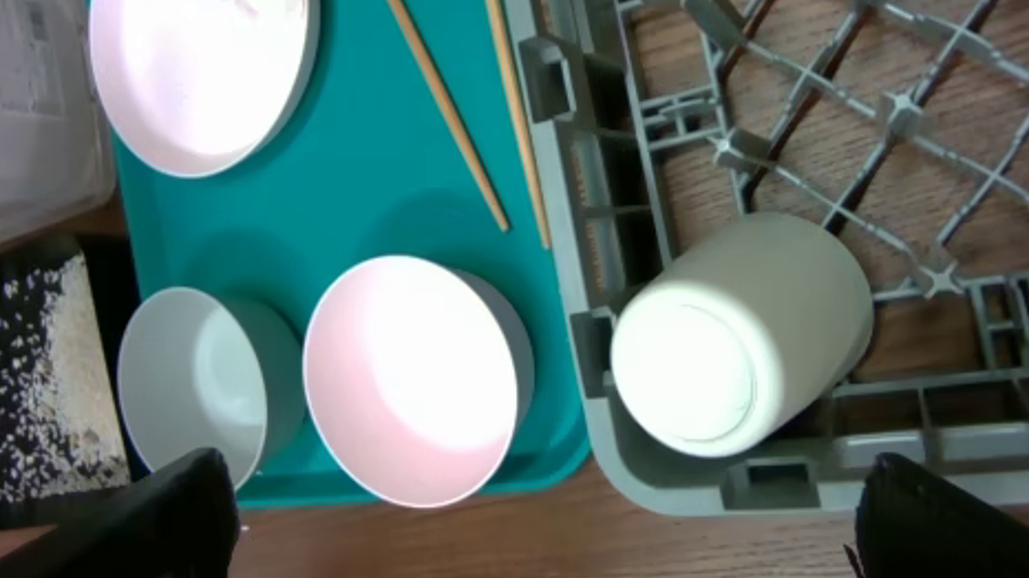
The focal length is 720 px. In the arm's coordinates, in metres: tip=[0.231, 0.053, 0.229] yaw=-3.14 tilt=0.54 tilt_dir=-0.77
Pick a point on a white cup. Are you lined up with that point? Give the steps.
White cup: at (743, 332)
Spot straight below the gripper: (713, 327)
Gap right in the picture: about 0.008 m
Gap up in the picture: about 0.000 m
Picture right, in the arm's axes = (cos(yaw), sin(yaw)) = (cos(-3.14), sin(-3.14)) = (-1.000, -0.002)
Picture up, in the arm's axes = (-sin(yaw), cos(yaw)) = (0.002, -1.000)
Move = gap right * picture right + gap up * picture up = 0.008 * (-1.000, -0.002) + 0.000 * (0.002, -1.000) = (-0.008, 0.000) m
Target = tip + move = (0.231, 0.053) + (-0.008, 0.000) = (0.223, 0.053) m
Distance to move = sqrt((-0.008)^2 + 0.000^2) = 0.008 m
Lined up (within 0.02 m)? 0.008 < 0.02, so yes
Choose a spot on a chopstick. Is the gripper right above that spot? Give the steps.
Chopstick: at (458, 129)
Spot straight below the gripper: (713, 327)
Gap right in the picture: about -0.151 m
Gap up in the picture: about 0.070 m
Picture right, in the arm's axes = (cos(yaw), sin(yaw)) = (cos(-3.14), sin(-3.14)) = (-1.000, -0.002)
Picture up, in the arm's axes = (-sin(yaw), cos(yaw)) = (0.002, -1.000)
Move = gap right * picture right + gap up * picture up = -0.151 * (-1.000, -0.002) + 0.070 * (0.002, -1.000) = (0.151, -0.070) m
Target = tip + move = (0.231, 0.053) + (0.151, -0.070) = (0.382, -0.017) m
Distance to move = sqrt(0.151^2 + (-0.070)^2) = 0.166 m
Lined up (within 0.02 m)? 0.166 >= 0.02, so no
